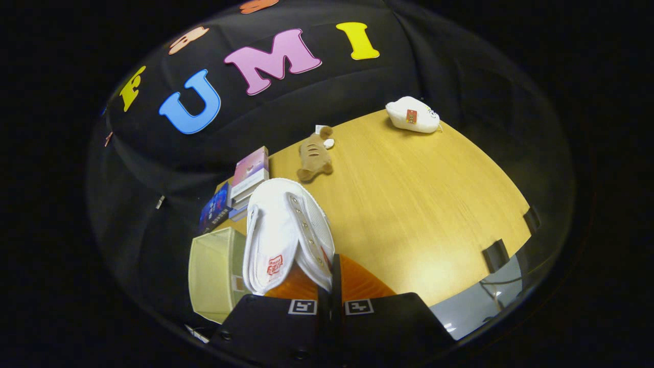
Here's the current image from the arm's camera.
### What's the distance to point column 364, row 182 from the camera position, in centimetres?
45.8 centimetres

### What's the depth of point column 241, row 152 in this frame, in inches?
28.8 inches

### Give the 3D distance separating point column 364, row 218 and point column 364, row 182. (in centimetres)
12.2 centimetres

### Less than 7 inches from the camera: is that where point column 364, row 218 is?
No

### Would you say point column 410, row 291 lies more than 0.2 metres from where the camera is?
Yes

